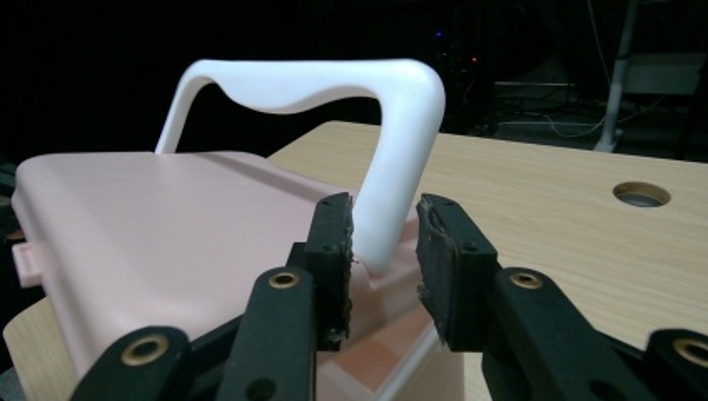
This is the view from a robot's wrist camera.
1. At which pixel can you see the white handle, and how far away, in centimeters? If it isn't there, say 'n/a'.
393,167, 10cm
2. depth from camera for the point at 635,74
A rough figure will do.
about 135cm
